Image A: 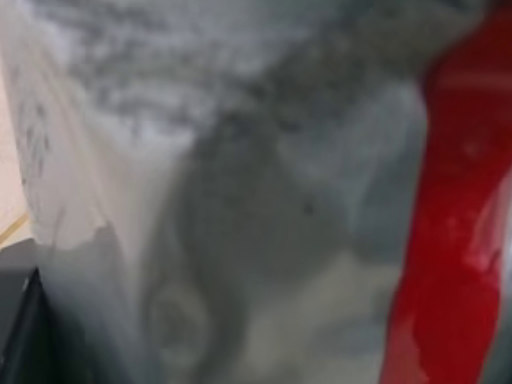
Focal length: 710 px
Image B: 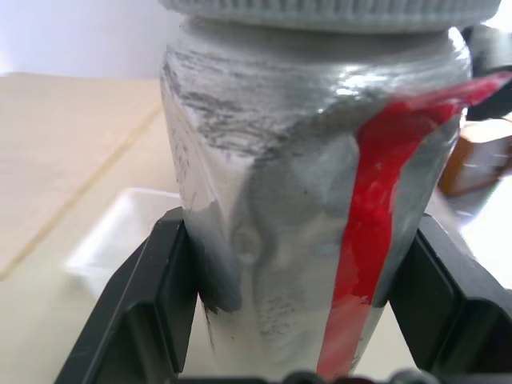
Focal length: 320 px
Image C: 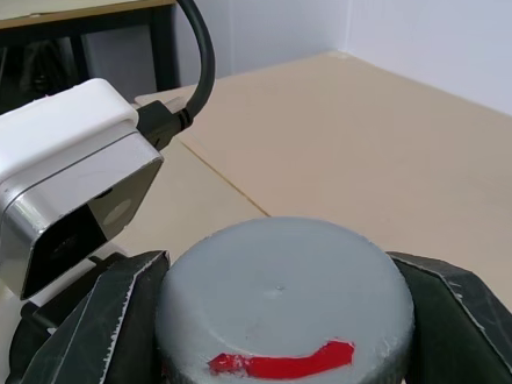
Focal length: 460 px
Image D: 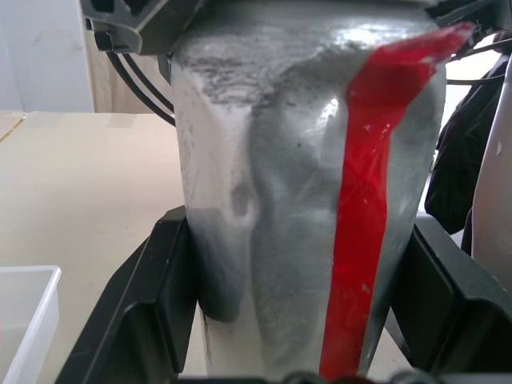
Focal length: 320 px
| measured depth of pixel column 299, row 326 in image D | 3 inches |
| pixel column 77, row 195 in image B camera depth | 12 inches |
